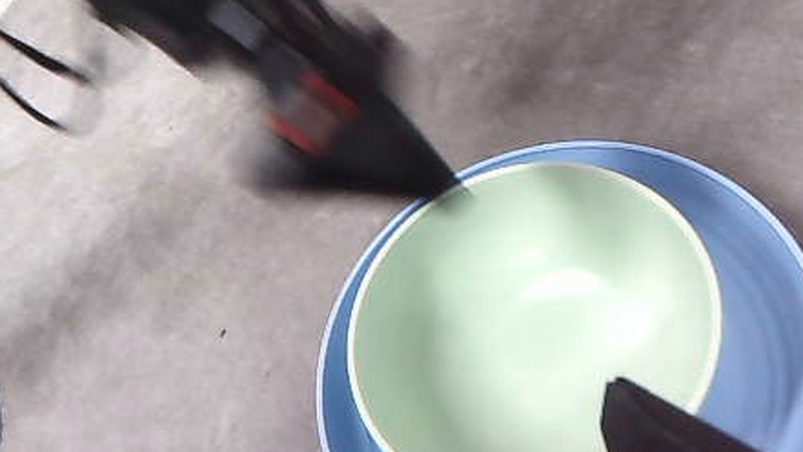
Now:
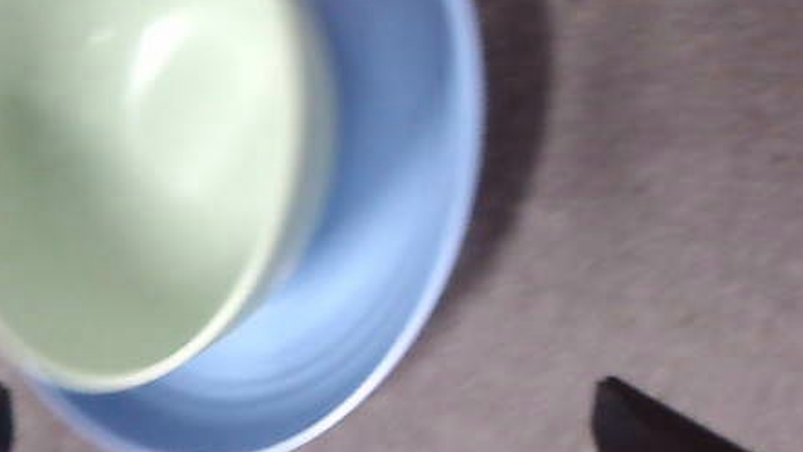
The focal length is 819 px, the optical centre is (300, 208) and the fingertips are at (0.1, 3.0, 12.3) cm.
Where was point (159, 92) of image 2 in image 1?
[532, 320]
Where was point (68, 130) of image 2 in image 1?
[448, 312]
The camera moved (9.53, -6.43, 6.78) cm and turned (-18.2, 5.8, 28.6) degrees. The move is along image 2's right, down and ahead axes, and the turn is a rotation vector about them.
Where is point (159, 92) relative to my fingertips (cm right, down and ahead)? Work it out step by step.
In image 1: (532, 320)
Lens distortion: small
Corrected for the turn = (532, 320) rotated by (18.2, -5.8, -28.6) degrees = (413, -37)
Parallax in x = 413 - 159 = 254 px
Pixels from centre = 413 - 300 = 113 px
Depth = (focal length * move right - pixels from centre * move ahead) / parallax = (819 * 9.53 - 113 * 6.78) / 254 = (7805.07 - 766.14) / 254 = 7038.93 / 254 = 27.7 cm
Right of the camera = (x - centre x) * depth / focal length = (159 - 300) * 27.7 / 819 = -4.8 cm
Down from the camera = (y - centre y) * depth / focal length = (92 - 208) * 27.7 / 819 = -3.9 cm
From the fingertips = (right, down, depth) - fingertips = (-4.8, -3.9, 27.7) - (0.1, 3.0, 12.3) = (-4.9, -6.9, 15.4) cm
If I closed now, would that point be between the fingertips? no
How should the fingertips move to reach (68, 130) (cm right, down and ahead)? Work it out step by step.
In image 1: (448, 312)
Lens distortion: small
Corrected for the turn = (448, 312) rotated by (18.2, -5.8, -28.6) degrees = (336, -4)
Parallax in x = 336 - 68 = 268 px
Pixels from centre = 336 - 300 = 36 px
Depth = (focal length * move right - pixels from centre * move ahead) / parallax = (819 * 9.53 - 36 * 6.78) / 268 = (7805.07 - 244.08) / 268 = 7560.99 / 268 = 28.2 cm
Right of the camera = (x - centre x) * depth / focal length = (68 - 300) * 28.2 / 819 = -8.0 cm
Down from the camera = (y - centre y) * depth / focal length = (130 - 208) * 28.2 / 819 = -2.7 cm
From the fingertips = (right, down, depth) - fingertips = (-8.0, -2.7, 28.2) - (0.1, 3.0, 12.3) = (-8.1, -5.7, 15.9) cm
If I closed now, would that point be between the fingertips? no
